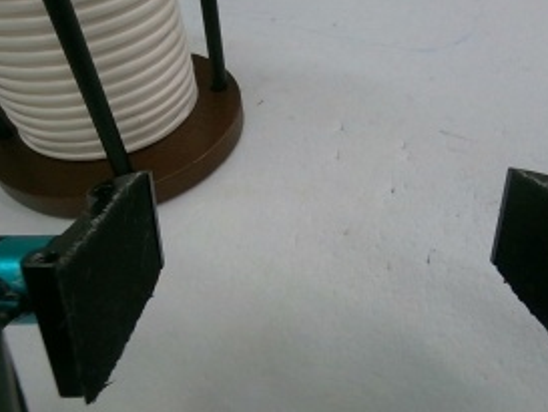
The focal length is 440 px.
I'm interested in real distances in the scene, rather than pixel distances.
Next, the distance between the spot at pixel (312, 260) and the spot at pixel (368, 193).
38mm
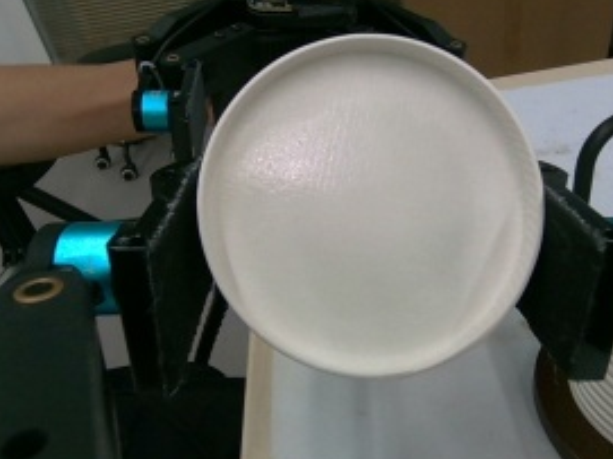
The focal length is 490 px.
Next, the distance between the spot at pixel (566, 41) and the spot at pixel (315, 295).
2162mm
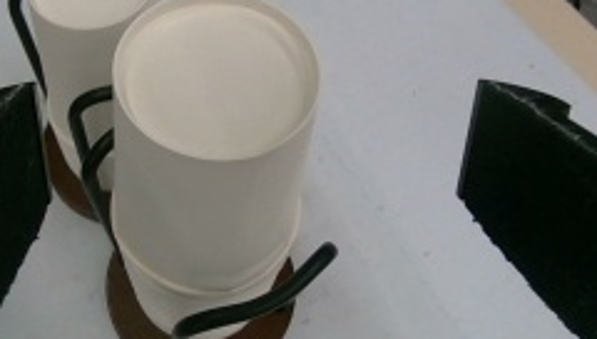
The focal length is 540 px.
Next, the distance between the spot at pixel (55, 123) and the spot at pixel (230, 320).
148mm
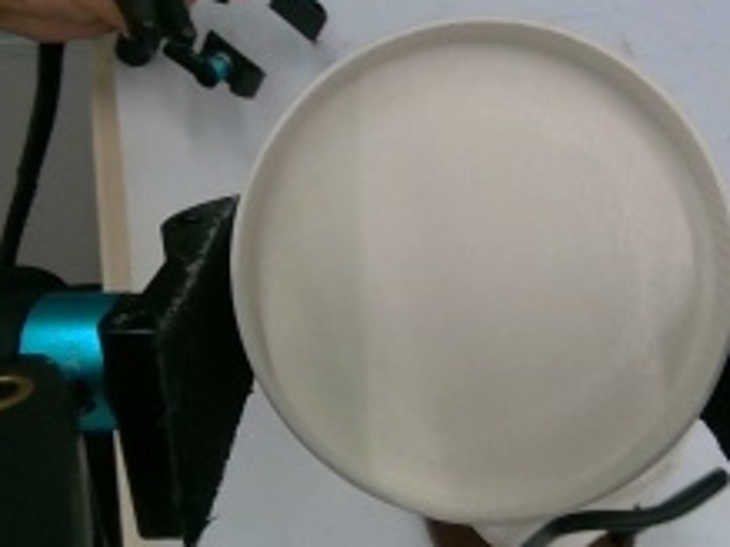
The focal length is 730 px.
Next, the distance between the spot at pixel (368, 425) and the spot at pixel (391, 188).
32mm
